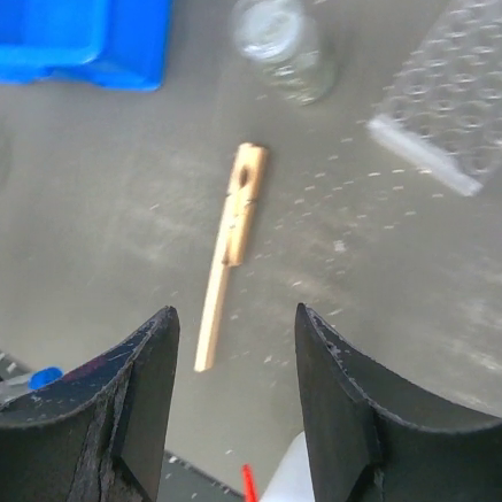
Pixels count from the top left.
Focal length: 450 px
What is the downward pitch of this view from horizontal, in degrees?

71

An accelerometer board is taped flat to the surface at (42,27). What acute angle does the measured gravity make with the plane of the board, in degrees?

89

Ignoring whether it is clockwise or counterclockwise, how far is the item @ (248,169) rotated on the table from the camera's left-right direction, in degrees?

75

